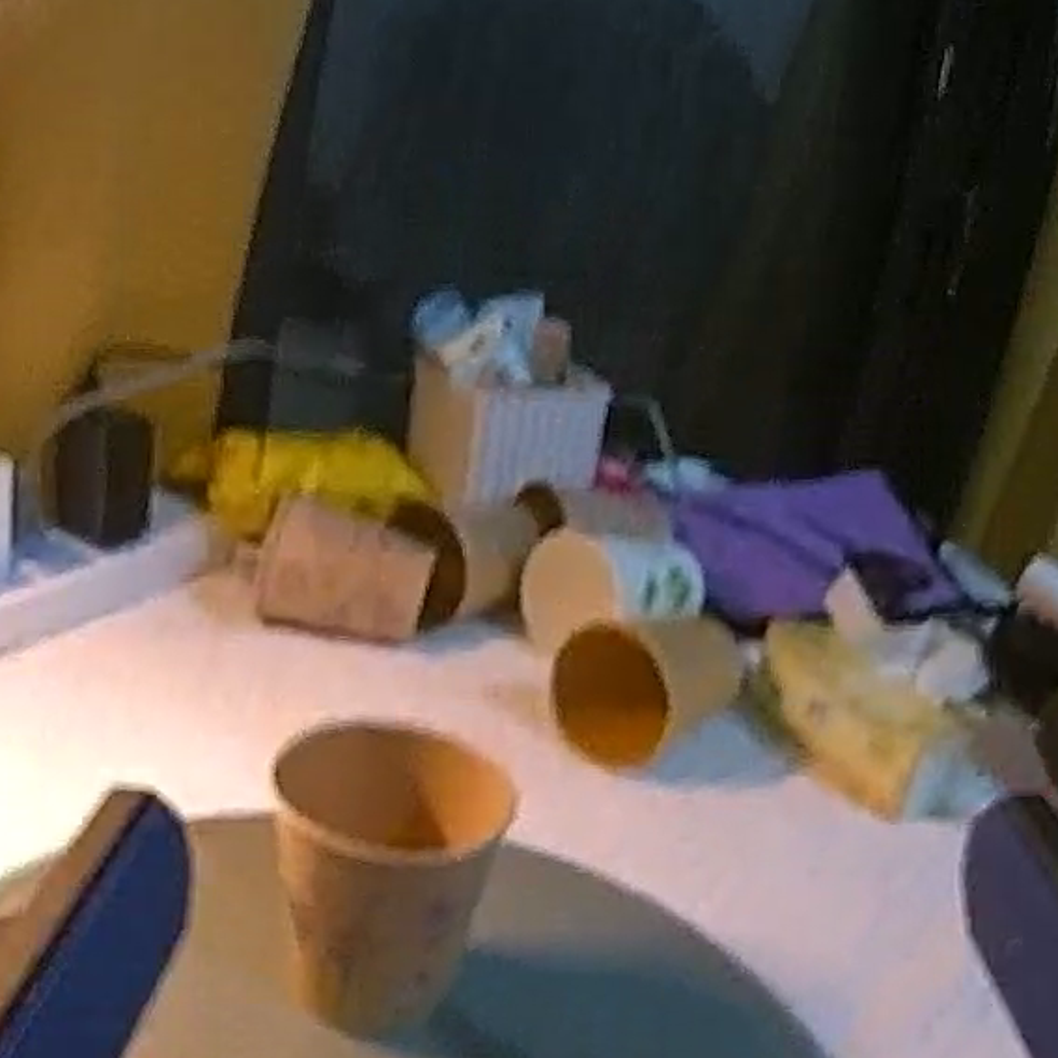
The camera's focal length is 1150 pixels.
Question: Can I get the width of the brown paper cup at <392, 821>? Reply in plain English.
Answer: About 6.0 cm across.

